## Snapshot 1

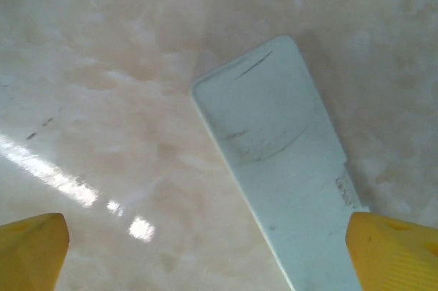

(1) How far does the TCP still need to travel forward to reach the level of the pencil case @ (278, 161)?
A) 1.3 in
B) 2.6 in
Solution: B
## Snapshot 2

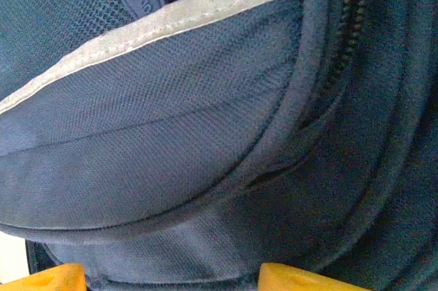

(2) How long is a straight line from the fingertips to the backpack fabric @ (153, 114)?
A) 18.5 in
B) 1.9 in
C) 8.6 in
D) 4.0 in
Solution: B
